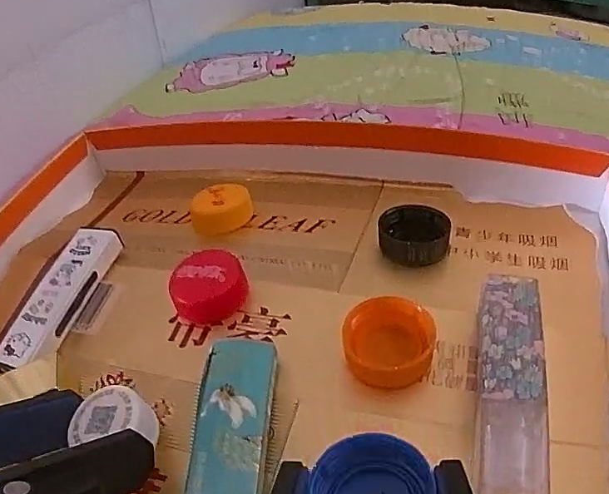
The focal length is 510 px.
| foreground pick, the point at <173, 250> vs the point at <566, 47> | The point at <173, 250> |
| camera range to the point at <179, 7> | 54.8 cm |
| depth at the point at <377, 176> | 25.3 cm |
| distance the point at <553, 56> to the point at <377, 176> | 29.7 cm |
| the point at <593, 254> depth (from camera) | 19.2 cm |
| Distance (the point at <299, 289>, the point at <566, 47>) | 42.8 cm |
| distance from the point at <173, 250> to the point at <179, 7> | 43.8 cm |
